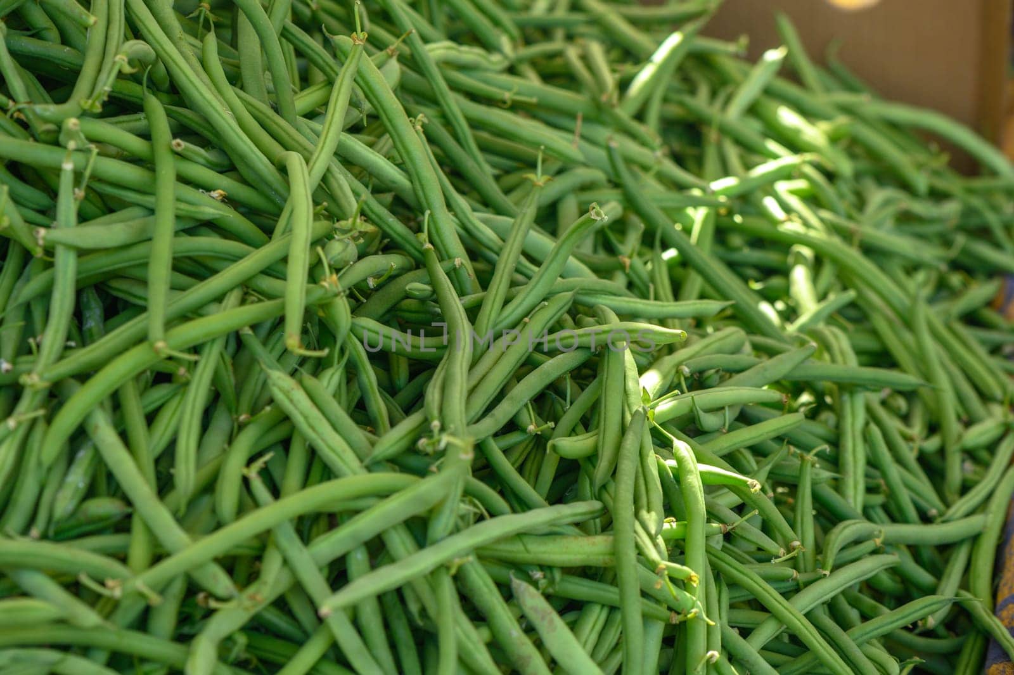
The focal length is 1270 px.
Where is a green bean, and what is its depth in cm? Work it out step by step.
Position in the image: (454, 551)
Endpoints: (320, 605), (596, 502)
Size in the image = sqrt((596 - 320)^2 + (605 - 502)^2) = 295 px
Actual size: about 11.0 cm
Distance from the camera = focal length * actual size / size in the image = 1270 * 11.0 / 295 = 47.4 cm
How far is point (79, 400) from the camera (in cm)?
47.5
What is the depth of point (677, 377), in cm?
58.9
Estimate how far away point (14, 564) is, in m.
0.446
